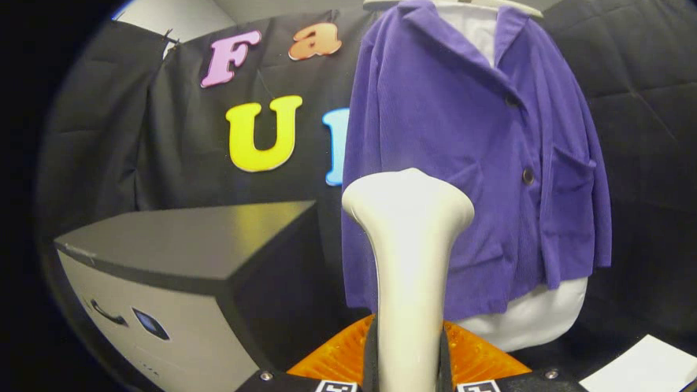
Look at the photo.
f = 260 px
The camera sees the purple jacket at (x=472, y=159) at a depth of 31 cm.
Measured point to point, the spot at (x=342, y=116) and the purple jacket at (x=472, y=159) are 68 cm apart.
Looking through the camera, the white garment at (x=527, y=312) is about 29 cm away.
